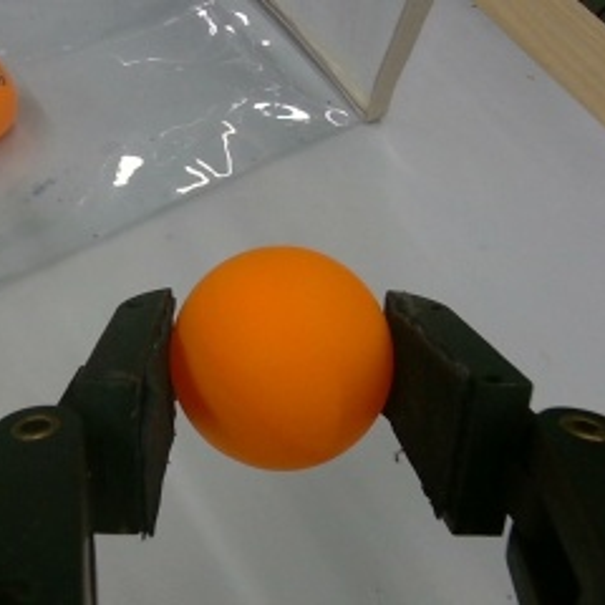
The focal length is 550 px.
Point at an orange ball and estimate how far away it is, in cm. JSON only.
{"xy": [281, 334], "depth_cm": 7.9}
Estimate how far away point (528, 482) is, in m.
0.068
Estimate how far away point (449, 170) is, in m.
0.261
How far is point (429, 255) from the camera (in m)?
0.239
